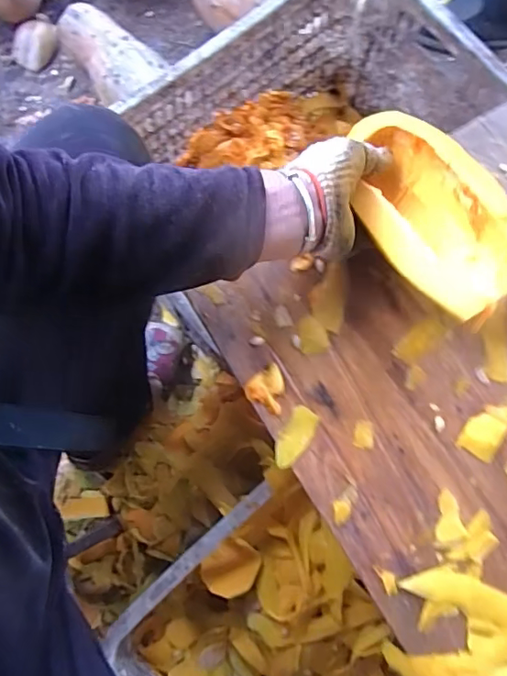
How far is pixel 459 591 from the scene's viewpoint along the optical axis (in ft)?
1.41

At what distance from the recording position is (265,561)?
1.849 feet

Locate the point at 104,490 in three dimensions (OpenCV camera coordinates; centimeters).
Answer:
(-20.6, 21.6, 76.4)

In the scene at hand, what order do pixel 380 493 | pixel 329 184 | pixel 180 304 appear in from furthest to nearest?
1. pixel 180 304
2. pixel 380 493
3. pixel 329 184

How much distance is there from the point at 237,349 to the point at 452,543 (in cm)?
24.7

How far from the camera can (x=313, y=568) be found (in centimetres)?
55.0

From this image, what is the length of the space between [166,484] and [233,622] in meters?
0.24

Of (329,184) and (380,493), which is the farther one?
(380,493)

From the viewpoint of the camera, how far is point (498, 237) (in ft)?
1.40

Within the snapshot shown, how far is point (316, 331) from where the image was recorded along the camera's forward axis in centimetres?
48.1

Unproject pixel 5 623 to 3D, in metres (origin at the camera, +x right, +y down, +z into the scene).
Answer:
(-0.159, 0.186, 0.356)

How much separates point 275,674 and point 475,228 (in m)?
0.49

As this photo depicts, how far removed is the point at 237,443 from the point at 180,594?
21.2 centimetres

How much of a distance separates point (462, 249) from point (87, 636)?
0.44 meters

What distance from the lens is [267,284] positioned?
19.78 inches

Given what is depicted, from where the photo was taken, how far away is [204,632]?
564 millimetres

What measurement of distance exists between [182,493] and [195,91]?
1.758 ft

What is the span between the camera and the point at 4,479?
399mm

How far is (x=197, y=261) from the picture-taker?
1.286 feet

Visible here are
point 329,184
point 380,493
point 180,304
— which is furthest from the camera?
point 180,304

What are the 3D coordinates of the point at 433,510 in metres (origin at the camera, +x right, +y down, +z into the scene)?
(0.155, 0.147, 0.444)
